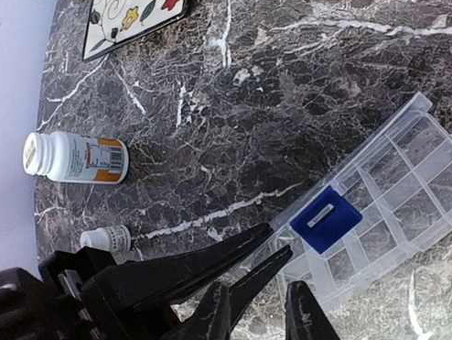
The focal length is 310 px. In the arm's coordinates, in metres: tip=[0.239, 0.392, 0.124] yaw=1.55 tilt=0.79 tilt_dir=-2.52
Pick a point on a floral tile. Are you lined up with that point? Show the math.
Floral tile: at (140, 5)
Where the gripper would land if lowered straight down: (350, 239)
Error right in the picture ~ -0.225 m
Error up in the picture ~ 0.242 m
Picture right, in the arm's axes = (cos(yaw), sin(yaw)) = (cos(1.55), sin(1.55)) = (0.021, 1.000)
Picture up, in the arm's axes = (-sin(yaw), cos(yaw)) = (-1.000, 0.021)
Move = error right * picture right + error up * picture up = -0.225 * (0.021, 1.000) + 0.242 * (-1.000, 0.021) = (-0.247, -0.220) m
Goal = tip + move = (0.239, 0.392) + (-0.247, -0.220) = (-0.008, 0.172) m
Distance to move = sqrt((-0.247)**2 + (-0.220)**2) = 0.331 m
Lined up (within 0.02 m)? 0.331 >= 0.02, so no
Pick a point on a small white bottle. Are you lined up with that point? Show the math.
Small white bottle: at (62, 157)
Where the gripper would land if lowered straight down: (350, 239)
Error right in the picture ~ -0.233 m
Error up in the picture ~ 0.058 m
Picture right, in the arm's axes = (cos(yaw), sin(yaw)) = (cos(1.55), sin(1.55)) = (0.021, 1.000)
Picture up, in the arm's axes = (-sin(yaw), cos(yaw)) = (-1.000, 0.021)
Move = error right * picture right + error up * picture up = -0.233 * (0.021, 1.000) + 0.058 * (-1.000, 0.021) = (-0.063, -0.232) m
Goal = tip + move = (0.239, 0.392) + (-0.063, -0.232) = (0.176, 0.160) m
Distance to move = sqrt((-0.063)**2 + (-0.232)**2) = 0.240 m
Lined up (within 0.02 m)? 0.240 >= 0.02, so no
